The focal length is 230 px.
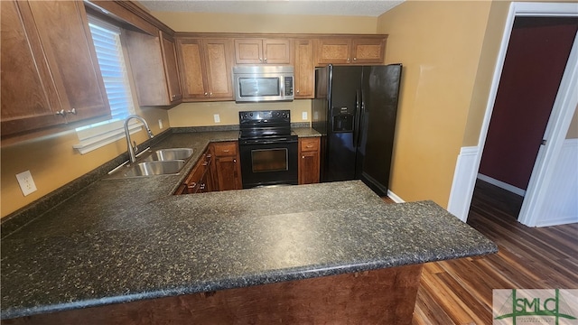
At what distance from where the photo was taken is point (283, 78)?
3.04m

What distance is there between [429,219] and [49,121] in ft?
5.28

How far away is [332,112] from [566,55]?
2.71 m

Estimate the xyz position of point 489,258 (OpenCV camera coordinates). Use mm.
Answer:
(1846, 884, 2086)

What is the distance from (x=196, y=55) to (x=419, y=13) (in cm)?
263

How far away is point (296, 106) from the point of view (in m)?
3.53

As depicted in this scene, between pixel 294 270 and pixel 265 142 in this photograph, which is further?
pixel 265 142

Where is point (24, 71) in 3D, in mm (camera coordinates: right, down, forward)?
(-1029, -354, 884)

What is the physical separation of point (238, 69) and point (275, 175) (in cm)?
148

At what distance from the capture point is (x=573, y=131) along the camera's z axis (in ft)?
7.23

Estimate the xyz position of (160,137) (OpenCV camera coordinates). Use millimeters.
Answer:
(-1629, -314, 2873)

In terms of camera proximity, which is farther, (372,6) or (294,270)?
(372,6)

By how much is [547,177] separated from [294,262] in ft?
10.1

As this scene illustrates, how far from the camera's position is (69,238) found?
2.66ft

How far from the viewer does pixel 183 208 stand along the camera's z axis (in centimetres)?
119

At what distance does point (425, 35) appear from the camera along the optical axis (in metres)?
2.39

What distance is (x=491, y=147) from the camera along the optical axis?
349 centimetres

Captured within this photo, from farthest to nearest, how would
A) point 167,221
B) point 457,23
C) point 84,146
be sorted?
point 457,23
point 84,146
point 167,221

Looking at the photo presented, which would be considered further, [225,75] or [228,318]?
[225,75]

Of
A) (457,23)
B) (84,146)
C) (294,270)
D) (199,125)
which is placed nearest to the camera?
(294,270)

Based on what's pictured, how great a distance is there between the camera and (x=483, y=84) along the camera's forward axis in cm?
191

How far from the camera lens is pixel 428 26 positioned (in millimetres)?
2342

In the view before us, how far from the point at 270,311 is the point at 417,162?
2462mm
